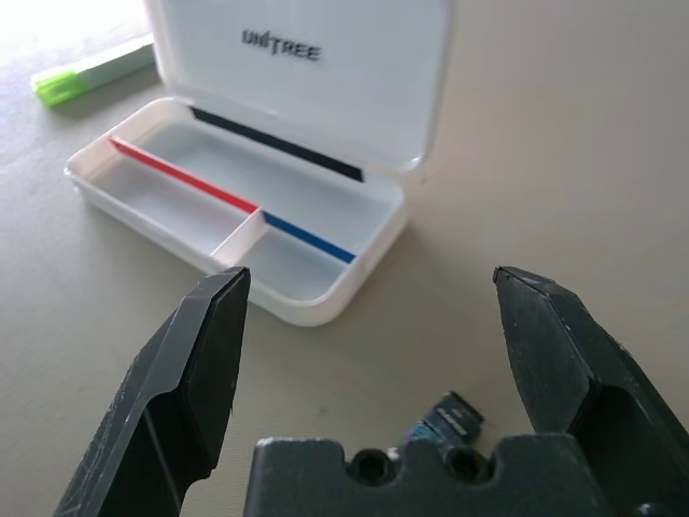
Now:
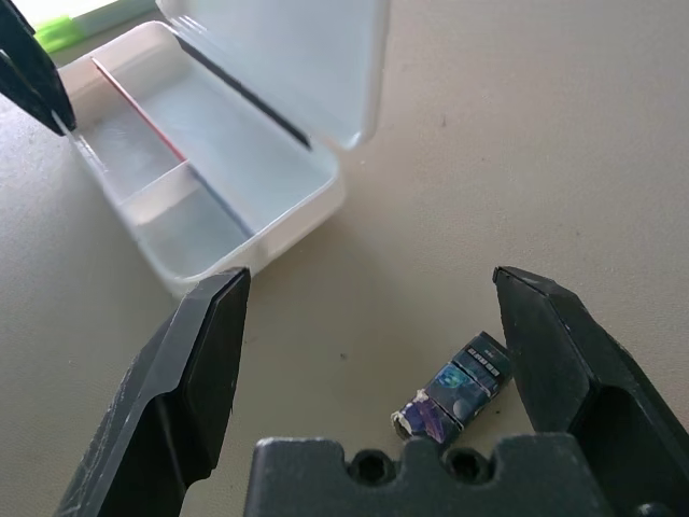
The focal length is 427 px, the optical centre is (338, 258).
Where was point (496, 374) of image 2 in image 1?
[464, 434]
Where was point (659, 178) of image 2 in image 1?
[619, 239]
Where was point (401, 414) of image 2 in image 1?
hidden
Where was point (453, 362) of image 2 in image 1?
[424, 421]
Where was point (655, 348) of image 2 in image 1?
hidden
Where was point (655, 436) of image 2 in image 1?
on the gripper
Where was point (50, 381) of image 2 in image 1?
[41, 434]
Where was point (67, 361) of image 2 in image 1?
[59, 413]
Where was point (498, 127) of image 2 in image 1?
[474, 187]
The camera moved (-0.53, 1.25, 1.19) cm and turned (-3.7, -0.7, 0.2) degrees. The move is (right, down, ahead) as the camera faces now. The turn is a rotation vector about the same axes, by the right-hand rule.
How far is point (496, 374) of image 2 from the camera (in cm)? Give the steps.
In image 1: (464, 434)
Lens distortion: small
Corrected for the turn = (464, 434) rotated by (3.7, 0.7, -0.2) degrees = (467, 403)
Disparity in x = 467 - 496 = -29 px
Pixels from centre = 467 - 338 = 129 px
Depth = (focal length × move right - pixels from centre × move ahead) / disparity = (427 × (-0.53) - 129 × 1.19) / (-29) = (-226.31 - 153.51) / (-29) = -379.82 / (-29) = 13.1 cm
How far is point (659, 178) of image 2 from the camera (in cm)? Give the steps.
In image 1: (619, 239)
Lens distortion: small
Corrected for the turn = (619, 239) rotated by (3.7, 0.7, -0.2) degrees = (628, 210)
Disparity in y = 210 - 178 = 32 px
Pixels from centre = 210 - 258 = -48 px
Depth = (focal length × move down - pixels from centre × move ahead) / disparity = (427 × 1.25 - (-48) × 1.19) / 32 = (533.75 - (-57.12)) / 32 = 590.87 / 32 = 18.5 cm
